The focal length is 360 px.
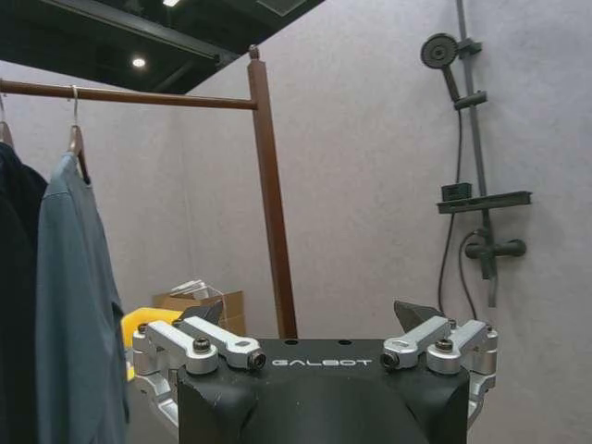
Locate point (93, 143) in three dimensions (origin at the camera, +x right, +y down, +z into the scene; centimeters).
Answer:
(-125.5, -50.8, 227.2)

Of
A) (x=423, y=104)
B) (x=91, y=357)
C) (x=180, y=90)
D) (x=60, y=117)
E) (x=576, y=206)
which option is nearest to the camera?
(x=91, y=357)

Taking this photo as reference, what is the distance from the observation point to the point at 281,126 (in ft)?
6.489

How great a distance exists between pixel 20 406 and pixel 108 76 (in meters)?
6.010

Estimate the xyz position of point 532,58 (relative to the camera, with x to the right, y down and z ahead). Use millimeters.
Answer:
(795, -549, 1193)

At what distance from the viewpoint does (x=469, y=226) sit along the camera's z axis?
134.2 centimetres

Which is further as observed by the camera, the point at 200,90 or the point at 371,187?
the point at 200,90

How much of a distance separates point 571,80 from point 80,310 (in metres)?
1.441

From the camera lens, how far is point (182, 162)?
2.664 metres

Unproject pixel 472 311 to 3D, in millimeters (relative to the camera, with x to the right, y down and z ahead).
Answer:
(667, 324, 1339)

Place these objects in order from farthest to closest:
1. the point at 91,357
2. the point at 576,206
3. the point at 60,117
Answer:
the point at 60,117 > the point at 576,206 > the point at 91,357

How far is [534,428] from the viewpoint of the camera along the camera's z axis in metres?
1.233

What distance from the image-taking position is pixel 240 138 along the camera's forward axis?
2231mm

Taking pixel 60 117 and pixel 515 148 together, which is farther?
pixel 60 117

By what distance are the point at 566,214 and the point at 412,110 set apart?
67.0 cm

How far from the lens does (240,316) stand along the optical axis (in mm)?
2225

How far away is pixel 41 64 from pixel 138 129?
3413mm

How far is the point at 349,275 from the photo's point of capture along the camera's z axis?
1.724 m

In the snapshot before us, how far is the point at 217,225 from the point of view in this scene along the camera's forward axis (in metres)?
2.405

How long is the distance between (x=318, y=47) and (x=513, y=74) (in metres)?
0.919

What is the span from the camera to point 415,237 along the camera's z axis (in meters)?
1.494

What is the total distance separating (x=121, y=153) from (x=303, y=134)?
1.297m
